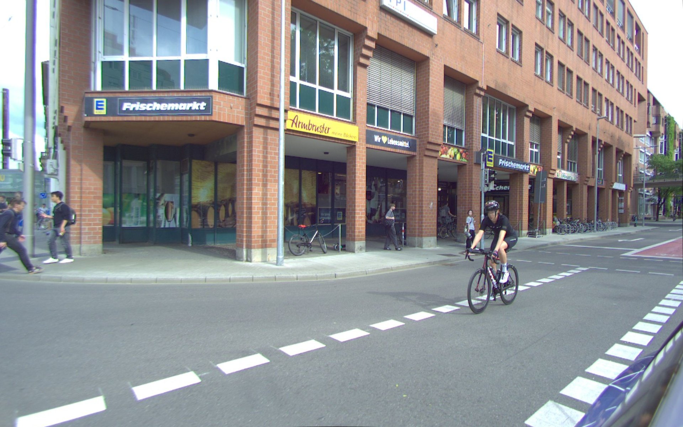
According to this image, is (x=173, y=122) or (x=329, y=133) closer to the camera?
(x=173, y=122)

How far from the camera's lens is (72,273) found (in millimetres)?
7780

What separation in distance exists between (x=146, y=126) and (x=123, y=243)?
16.6 feet

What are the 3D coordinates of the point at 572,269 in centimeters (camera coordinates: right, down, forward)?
(647, 159, 970)

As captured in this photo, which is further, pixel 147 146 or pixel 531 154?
pixel 531 154

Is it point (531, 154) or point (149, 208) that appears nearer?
point (149, 208)

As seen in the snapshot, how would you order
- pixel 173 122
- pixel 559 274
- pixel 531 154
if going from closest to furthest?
pixel 559 274, pixel 173 122, pixel 531 154

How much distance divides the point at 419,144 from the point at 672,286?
8978 mm

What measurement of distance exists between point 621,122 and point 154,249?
1608 inches

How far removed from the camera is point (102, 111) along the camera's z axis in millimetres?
9305

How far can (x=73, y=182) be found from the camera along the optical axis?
10046mm

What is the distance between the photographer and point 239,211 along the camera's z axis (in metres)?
9.89

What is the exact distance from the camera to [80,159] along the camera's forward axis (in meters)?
10.1

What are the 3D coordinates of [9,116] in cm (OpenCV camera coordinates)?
(-3401, -930, 3663)

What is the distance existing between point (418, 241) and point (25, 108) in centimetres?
1343

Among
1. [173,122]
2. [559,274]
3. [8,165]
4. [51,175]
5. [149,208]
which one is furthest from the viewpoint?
[8,165]

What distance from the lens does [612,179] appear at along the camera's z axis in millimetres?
32305

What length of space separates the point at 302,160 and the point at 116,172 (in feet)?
23.7

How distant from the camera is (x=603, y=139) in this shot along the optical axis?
30.0 m

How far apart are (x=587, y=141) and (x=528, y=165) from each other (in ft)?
37.2

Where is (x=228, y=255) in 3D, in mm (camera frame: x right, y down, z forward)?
(-3285, 1336, 10725)

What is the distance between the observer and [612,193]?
3236 cm

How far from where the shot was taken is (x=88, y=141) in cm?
1010
